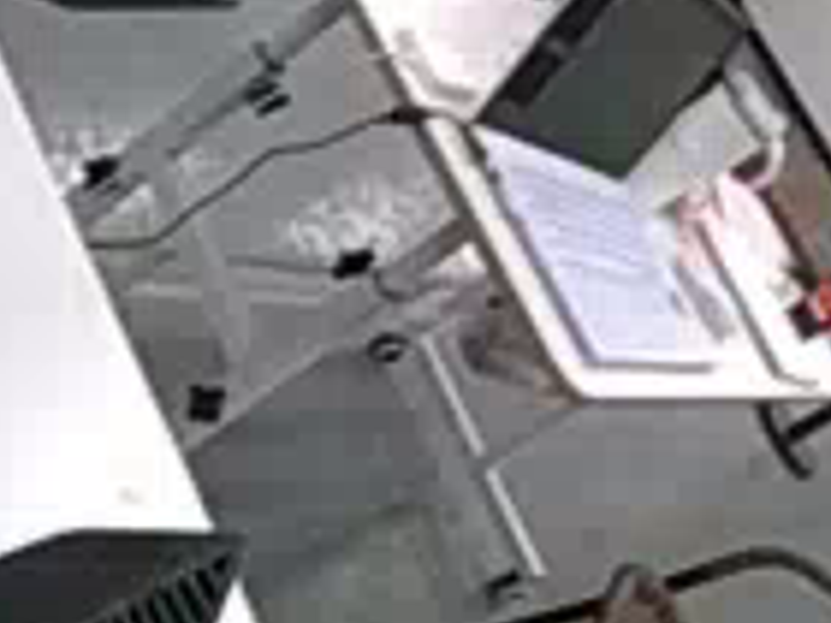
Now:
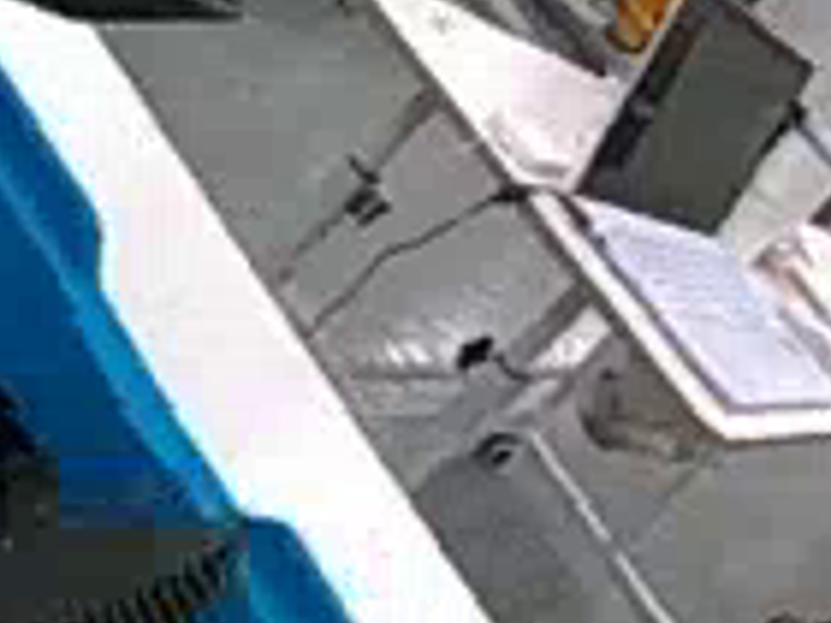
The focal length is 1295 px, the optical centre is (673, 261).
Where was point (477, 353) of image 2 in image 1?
[357, 264]
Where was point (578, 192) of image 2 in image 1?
[479, 122]
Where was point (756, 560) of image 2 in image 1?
[628, 497]
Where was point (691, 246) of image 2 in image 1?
[592, 189]
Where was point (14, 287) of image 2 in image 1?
out of view
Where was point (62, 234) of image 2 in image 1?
out of view
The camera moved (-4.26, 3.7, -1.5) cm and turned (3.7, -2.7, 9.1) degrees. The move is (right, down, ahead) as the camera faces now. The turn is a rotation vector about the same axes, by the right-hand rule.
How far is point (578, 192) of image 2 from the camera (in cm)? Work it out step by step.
Same point in image 1: (479, 122)
Lens distortion: small
Without the rotation = (479, 122) rotated by (-3.7, 2.7, -9.1) degrees = (529, 234)
Parallax in x = 529 − 578 = -49 px
Pixels from centre = 529 − 673 = -144 px
Depth = (focal length × move right − pixels from centre × move ahead) ÷ parallax = (1295 × (-4.26) − (-144) × (-1.5)) ÷ (-49) = (-5516.7 − 216) ÷ (-49) = -5732.7 ÷ (-49) = 117.0 cm
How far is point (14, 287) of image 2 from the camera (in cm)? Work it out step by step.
Same point in image 1: out of view, so can't triangulate
Estimated depth ≈ 30.4 cm
